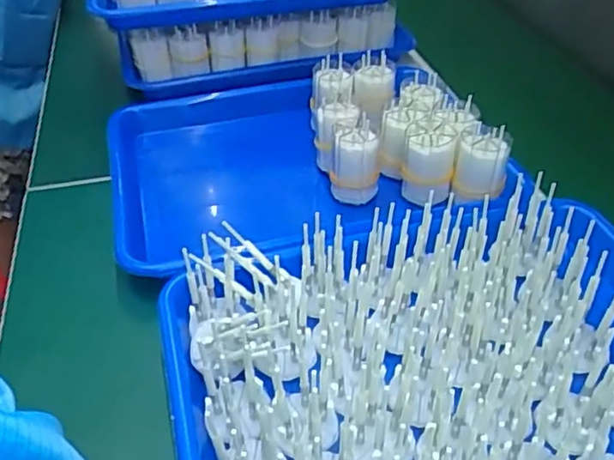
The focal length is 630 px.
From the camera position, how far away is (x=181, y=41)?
665mm

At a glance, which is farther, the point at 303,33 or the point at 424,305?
the point at 303,33

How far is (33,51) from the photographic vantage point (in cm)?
94.0

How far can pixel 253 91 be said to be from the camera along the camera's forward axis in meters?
0.647

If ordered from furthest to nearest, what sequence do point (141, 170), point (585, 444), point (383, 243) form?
point (141, 170)
point (383, 243)
point (585, 444)

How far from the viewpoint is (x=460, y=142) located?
1.654ft

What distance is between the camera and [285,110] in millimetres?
640

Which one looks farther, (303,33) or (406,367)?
(303,33)

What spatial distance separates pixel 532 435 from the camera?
347 mm

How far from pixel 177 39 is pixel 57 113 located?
0.413 m

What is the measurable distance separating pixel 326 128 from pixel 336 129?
25 millimetres

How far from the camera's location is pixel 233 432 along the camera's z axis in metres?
0.357

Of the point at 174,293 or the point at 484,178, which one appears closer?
the point at 174,293

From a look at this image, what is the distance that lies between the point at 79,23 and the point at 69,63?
6.2 cm

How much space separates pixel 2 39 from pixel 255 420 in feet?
2.605

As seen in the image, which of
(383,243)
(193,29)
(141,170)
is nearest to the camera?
(383,243)

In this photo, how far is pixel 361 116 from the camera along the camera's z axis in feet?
1.717

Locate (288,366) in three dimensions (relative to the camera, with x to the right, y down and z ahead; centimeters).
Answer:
(-1.1, 8.4, 38.8)

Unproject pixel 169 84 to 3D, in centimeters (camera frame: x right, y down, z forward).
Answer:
(-14.3, -15.1, 65.6)

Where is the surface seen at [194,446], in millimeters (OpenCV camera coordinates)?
(-63, 122, 354)

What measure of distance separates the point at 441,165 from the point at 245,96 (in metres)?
0.234

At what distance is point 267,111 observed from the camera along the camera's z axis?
0.642 meters

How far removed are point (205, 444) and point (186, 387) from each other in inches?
1.62
